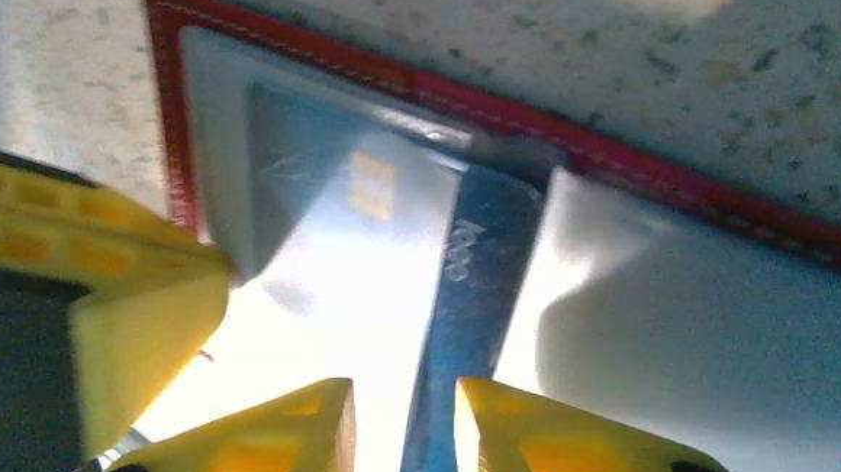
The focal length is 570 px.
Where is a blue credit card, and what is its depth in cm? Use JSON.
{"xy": [496, 215], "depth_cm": 8.1}
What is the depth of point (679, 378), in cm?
7.8
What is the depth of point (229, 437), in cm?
7.0
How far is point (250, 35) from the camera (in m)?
0.099
